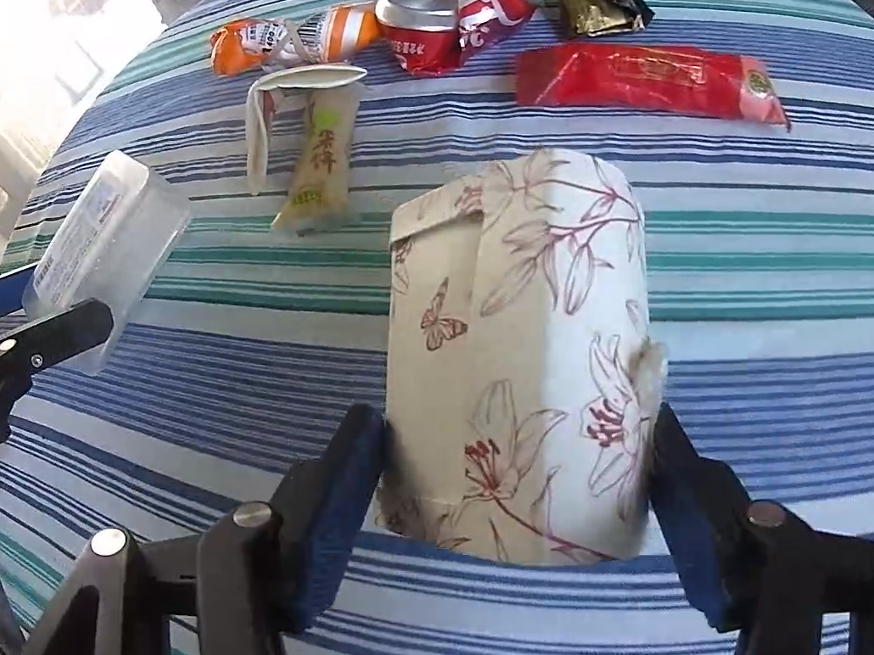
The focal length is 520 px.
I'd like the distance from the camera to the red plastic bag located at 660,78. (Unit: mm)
211
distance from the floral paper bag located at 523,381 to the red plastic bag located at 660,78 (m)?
0.174
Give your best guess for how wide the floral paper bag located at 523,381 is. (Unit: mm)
58
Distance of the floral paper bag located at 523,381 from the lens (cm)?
8.8
